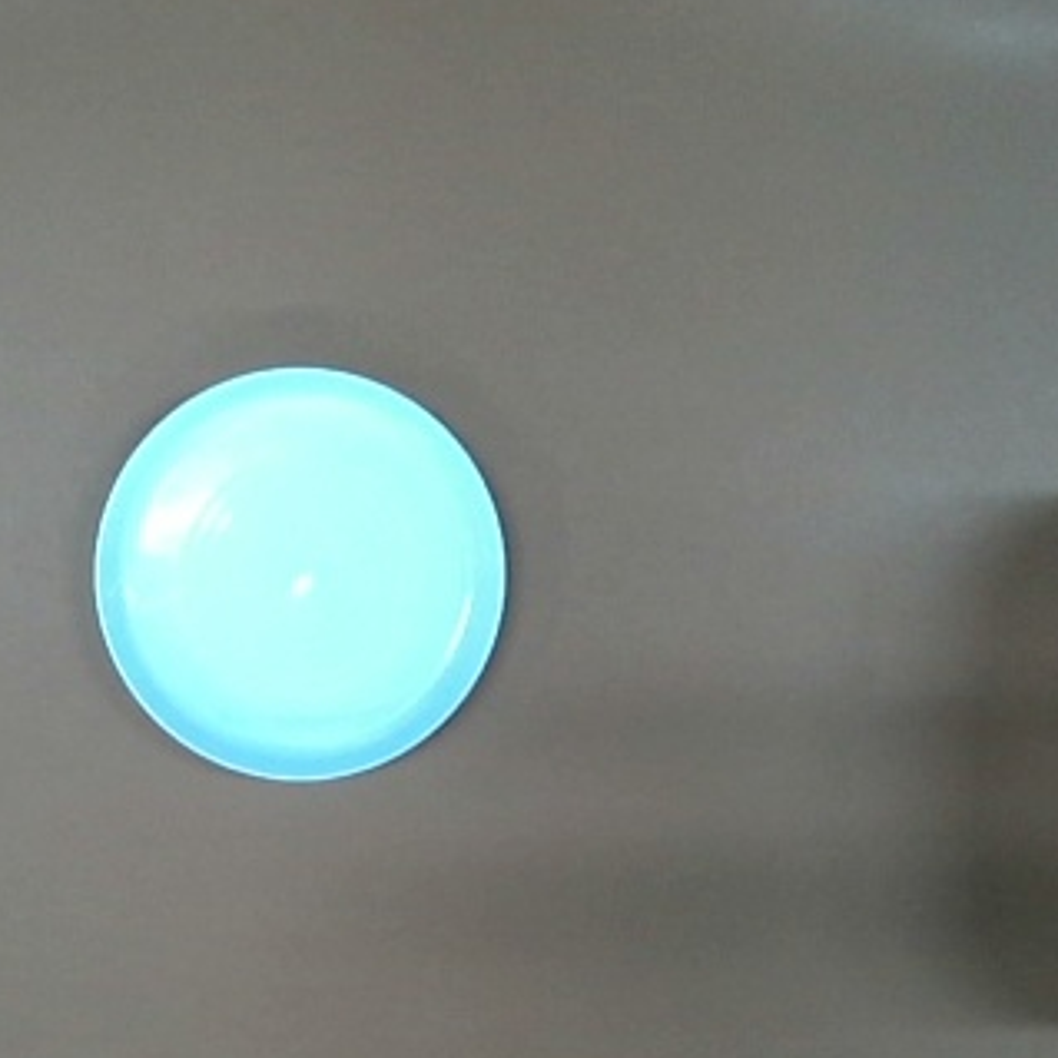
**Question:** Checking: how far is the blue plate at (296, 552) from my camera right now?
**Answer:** 590 millimeters.

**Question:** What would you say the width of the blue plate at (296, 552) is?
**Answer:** 186 millimeters.

